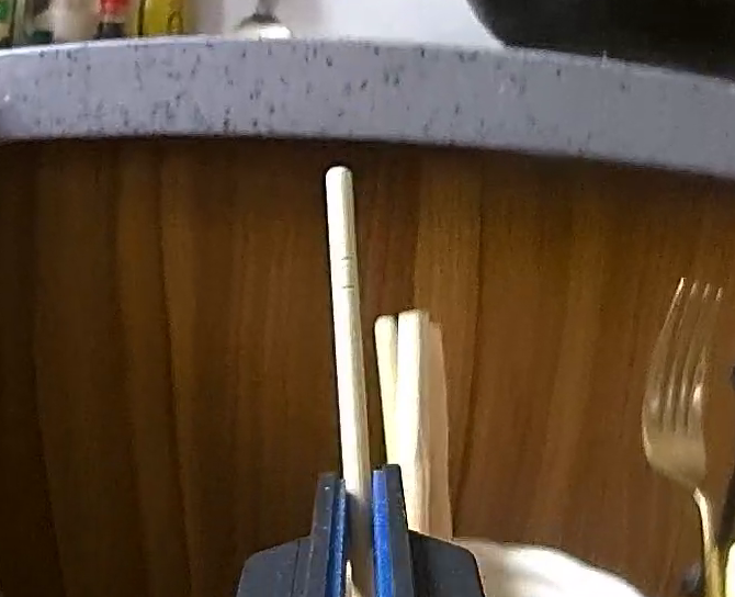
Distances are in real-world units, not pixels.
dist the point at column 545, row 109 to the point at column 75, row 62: 20.8 cm
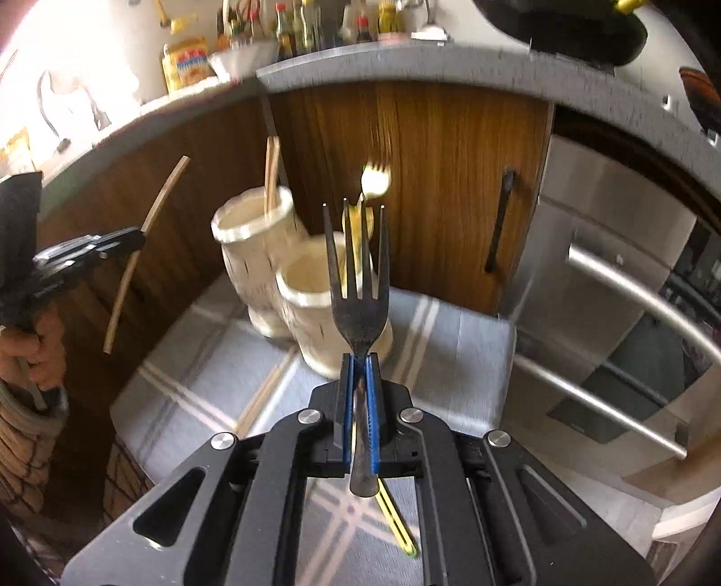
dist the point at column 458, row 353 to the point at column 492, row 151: 22.9 cm
